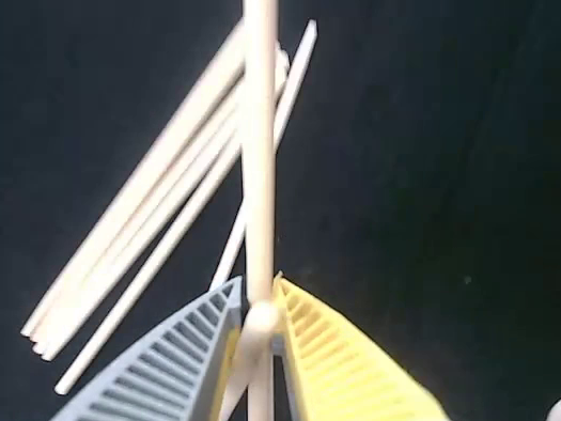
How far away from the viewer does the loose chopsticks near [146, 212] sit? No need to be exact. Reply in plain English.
Its depth is about 248 mm.

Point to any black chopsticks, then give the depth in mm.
This photo doesn't show any black chopsticks.

